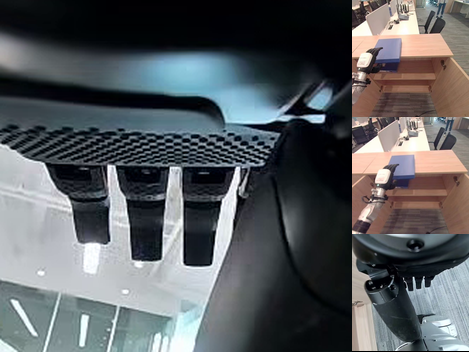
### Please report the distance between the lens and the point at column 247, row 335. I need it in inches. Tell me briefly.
Depth: 2.3 inches.

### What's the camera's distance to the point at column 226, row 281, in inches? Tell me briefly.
Maybe 2.5 inches.

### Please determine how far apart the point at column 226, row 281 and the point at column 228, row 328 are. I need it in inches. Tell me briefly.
Estimated: 0.3 inches.

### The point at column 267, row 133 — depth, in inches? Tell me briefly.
Somewhere near 3.0 inches.

